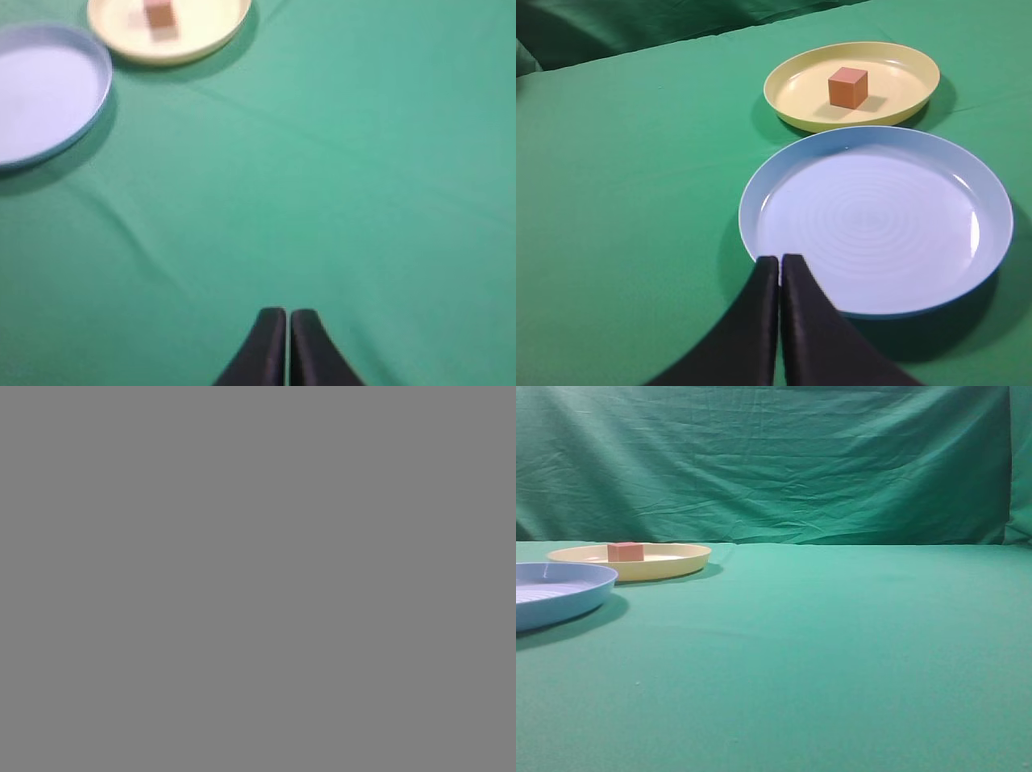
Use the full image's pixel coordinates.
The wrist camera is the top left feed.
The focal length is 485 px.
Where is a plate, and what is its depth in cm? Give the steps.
Location: (211, 19)
Edges: (88, 22), (241, 22)
Span in the image = 241 - 88 = 153 px
Real span ≈ 17.2 cm
Distance = focal length · real span / span in the image = 485 · 17.2 / 153 = 54.5 cm
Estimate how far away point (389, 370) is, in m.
0.380
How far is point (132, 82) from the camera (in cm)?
53.0
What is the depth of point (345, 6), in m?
0.599
